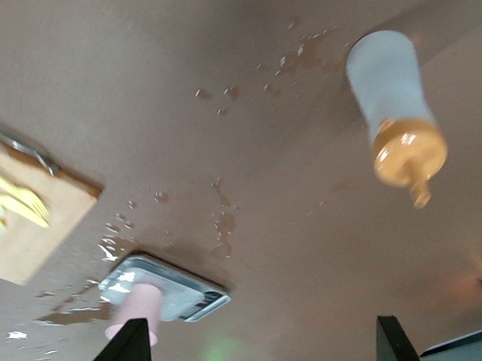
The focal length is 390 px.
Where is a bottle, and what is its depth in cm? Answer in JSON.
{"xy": [383, 68], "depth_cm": 33.9}
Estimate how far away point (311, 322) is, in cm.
83.5
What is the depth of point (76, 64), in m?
0.411
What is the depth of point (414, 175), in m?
0.288
